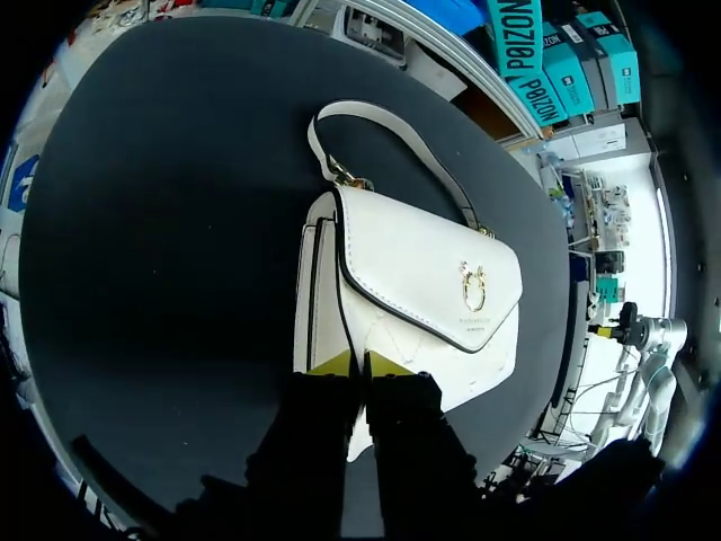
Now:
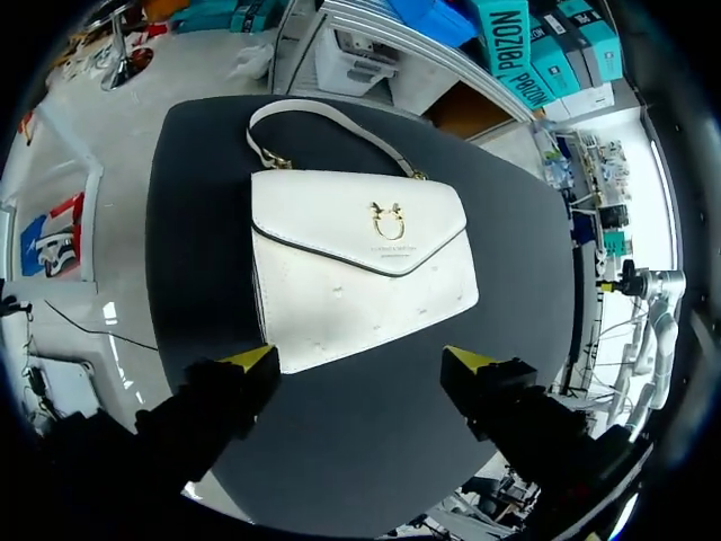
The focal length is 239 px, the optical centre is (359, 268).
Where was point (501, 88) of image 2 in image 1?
[512, 95]
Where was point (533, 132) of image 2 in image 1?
[539, 166]
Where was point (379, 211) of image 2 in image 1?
moved
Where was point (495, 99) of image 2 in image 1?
[504, 107]
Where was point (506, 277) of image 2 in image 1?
hidden
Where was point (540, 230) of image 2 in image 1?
[538, 243]
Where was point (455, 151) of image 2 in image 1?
[431, 105]
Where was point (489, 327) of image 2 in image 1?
hidden
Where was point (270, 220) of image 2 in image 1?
moved
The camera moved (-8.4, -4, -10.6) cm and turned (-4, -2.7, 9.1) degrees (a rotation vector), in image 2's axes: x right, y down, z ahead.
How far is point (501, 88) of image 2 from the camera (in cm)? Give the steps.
Same point in image 1: (512, 95)
Lens distortion: too large to triangulate
Estimated depth ≈ 53.2 cm
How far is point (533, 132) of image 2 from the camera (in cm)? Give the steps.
Same point in image 1: (539, 166)
Lens distortion: too large to triangulate
Estimated depth ≈ 269.7 cm
